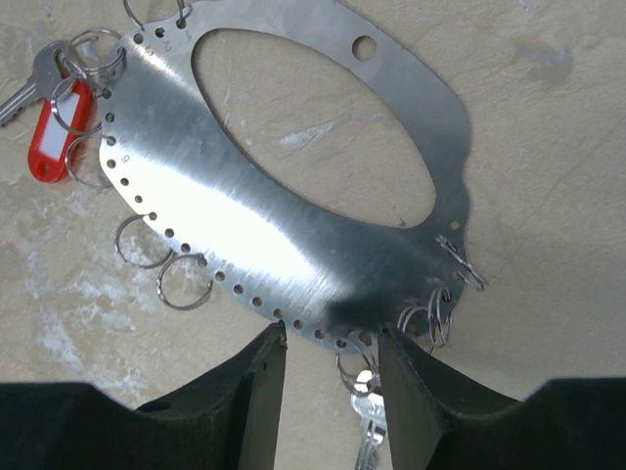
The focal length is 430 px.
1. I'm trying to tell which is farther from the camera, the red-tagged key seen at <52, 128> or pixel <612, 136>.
the red-tagged key seen at <52, 128>
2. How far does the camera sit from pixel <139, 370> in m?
0.195 m
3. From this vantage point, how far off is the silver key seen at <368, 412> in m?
0.174 m
